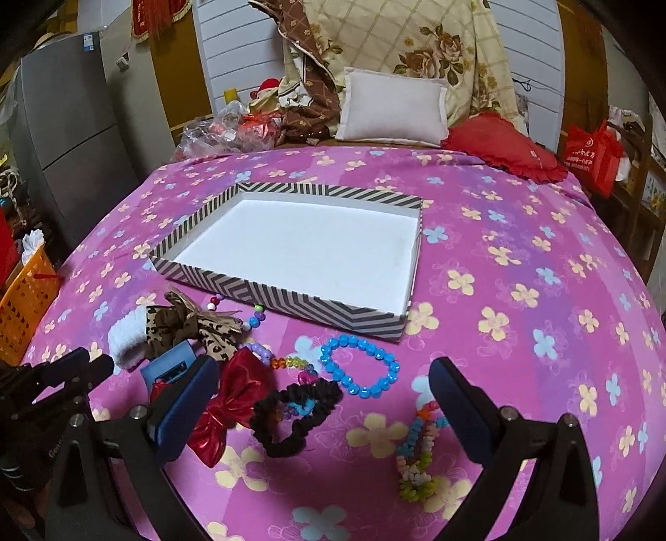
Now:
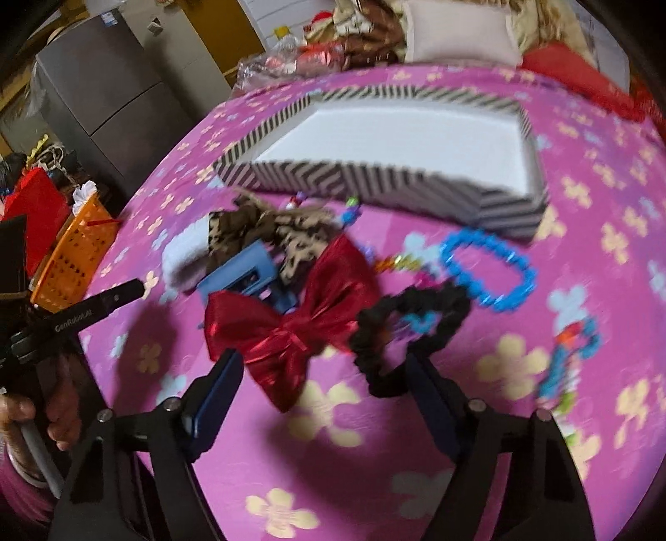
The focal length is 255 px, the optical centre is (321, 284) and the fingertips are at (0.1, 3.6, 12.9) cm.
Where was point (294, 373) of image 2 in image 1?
[215, 441]
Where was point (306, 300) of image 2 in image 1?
[220, 391]
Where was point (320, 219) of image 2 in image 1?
[231, 328]
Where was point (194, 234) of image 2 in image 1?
[134, 322]
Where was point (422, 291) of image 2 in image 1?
[302, 386]
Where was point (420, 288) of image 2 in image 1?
[300, 384]
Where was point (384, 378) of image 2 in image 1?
[277, 445]
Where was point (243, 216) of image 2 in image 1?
[174, 315]
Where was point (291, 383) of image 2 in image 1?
[214, 447]
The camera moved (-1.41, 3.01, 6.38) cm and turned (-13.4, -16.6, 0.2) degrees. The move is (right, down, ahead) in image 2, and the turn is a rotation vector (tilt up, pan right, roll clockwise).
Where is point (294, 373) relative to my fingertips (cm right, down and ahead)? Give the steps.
In image 1: (215, 441)
Lens distortion: too large to triangulate
Estimated depth ≈ 14.1 cm
Right of the camera ≈ -1.6 cm
Down from the camera ≈ 5.1 cm
From the fingertips = (right, down, depth) − fingertips = (-1.6, 5.1, 14.1) − (0.1, 3.6, 12.9) = (-1.7, 1.5, 1.2) cm
Would closing now pinch that exact spot? maybe
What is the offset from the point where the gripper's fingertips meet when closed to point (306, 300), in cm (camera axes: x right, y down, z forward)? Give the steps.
In image 1: (220, 391)
Lens distortion: too large to triangulate
Estimated depth ≈ 14.2 cm
Right of the camera = (x − centre x) × depth / focal length = (306 − 321) × 14.2 / 255 = -0.8 cm
Down from the camera = (y − centre y) × depth / focal length = (300 − 284) × 14.2 / 255 = 0.9 cm
From the fingertips = (right, down, depth) − fingertips = (-0.8, 0.9, 14.2) − (0.1, 3.6, 12.9) = (-0.9, -2.7, 1.3) cm
Would closing now pinch that exact spot? no
